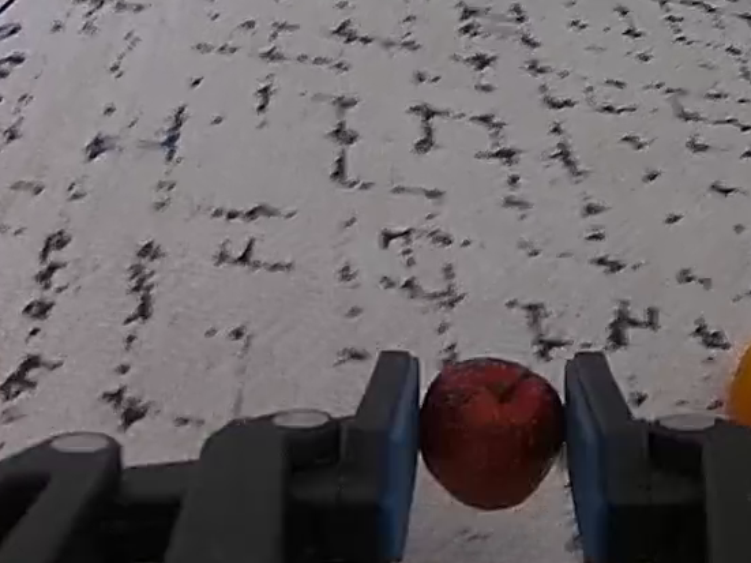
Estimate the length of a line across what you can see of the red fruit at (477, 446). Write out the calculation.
Actual size: about 2.0 cm
Edges: (452, 493), (522, 367)
Size in the image = sqrt((522 - 452)^2 + (493 - 367)^2) = 144 px
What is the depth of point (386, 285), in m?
0.227
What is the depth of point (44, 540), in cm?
7.3
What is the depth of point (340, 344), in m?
0.209
